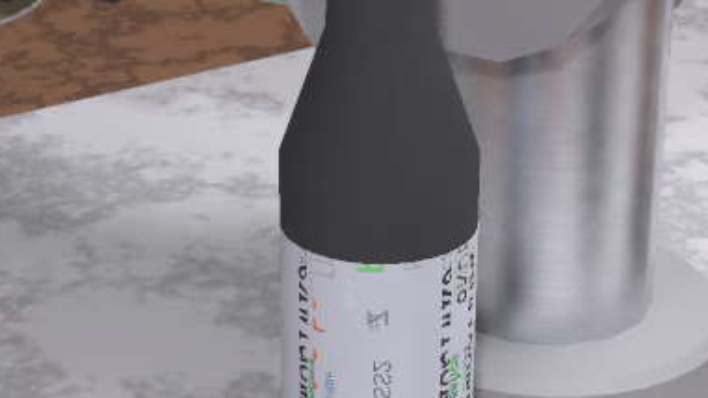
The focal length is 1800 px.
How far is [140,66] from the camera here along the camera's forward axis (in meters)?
2.94

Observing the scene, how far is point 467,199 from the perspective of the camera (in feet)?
1.73

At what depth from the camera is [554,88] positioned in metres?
0.60

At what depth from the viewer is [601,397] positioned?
2.034 ft

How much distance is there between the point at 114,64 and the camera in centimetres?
294.7

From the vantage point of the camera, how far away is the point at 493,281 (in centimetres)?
64.0

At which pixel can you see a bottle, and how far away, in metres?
(378, 248), 0.518 metres

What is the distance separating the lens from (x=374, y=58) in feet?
1.67
